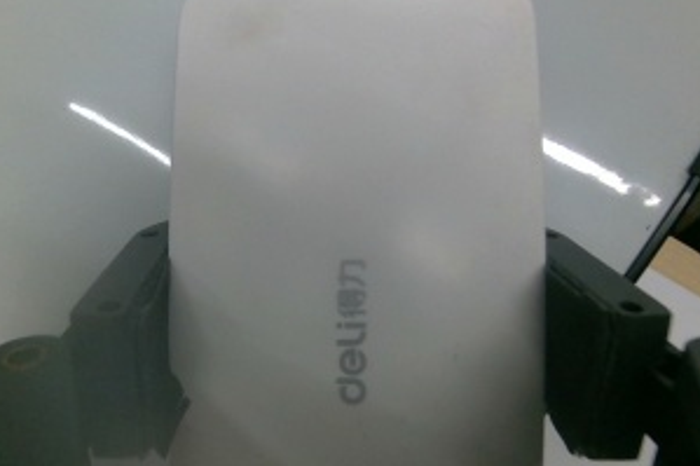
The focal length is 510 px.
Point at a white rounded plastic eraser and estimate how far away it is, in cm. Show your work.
Position in the image: (357, 242)
Edges: (172, 224), (541, 224)
Span in pixels = 541 - 172 = 369 px
Actual span ~ 5.6 cm
Distance from the camera = focal length * actual span / span in pixels = 510 * 5.6 / 369 = 7.7 cm
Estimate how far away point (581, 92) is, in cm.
11.4
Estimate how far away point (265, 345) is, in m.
0.07
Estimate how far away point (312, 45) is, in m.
0.08
